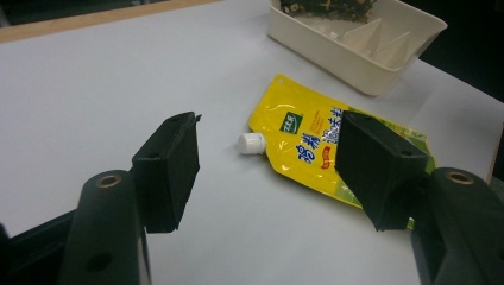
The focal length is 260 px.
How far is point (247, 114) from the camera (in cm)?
30.3
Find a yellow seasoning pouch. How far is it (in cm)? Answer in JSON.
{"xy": [296, 115], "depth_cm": 29.9}
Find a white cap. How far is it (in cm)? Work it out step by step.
Position in the image: (251, 140)
Edges: (238, 143), (265, 143)
Apparent span = 265 - 238 = 27 px
Real span ≈ 2.6 cm
Distance = focal length · real span / apparent span = 260 · 2.6 / 27 = 25.0 cm
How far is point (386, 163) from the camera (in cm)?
7.7
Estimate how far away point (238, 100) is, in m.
0.317
